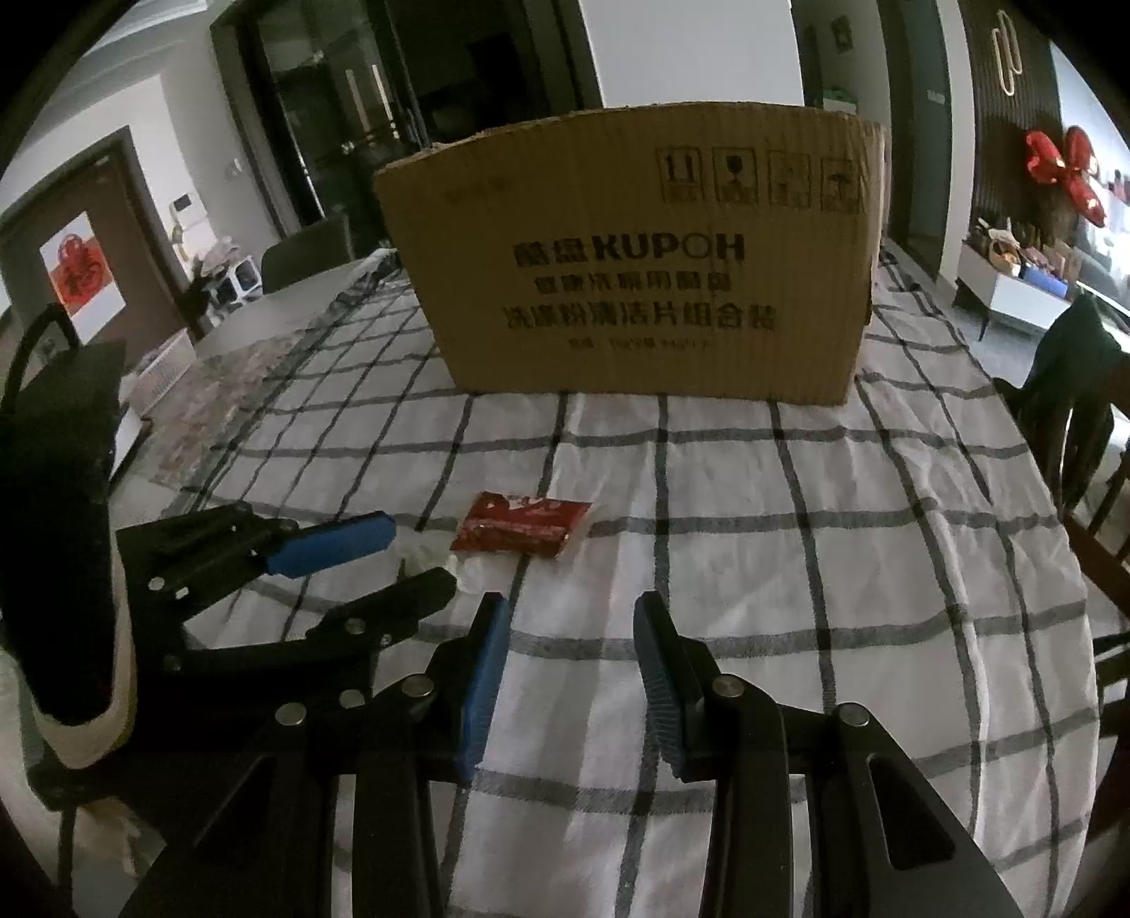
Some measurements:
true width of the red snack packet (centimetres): 2.3
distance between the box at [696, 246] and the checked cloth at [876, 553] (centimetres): 14.6
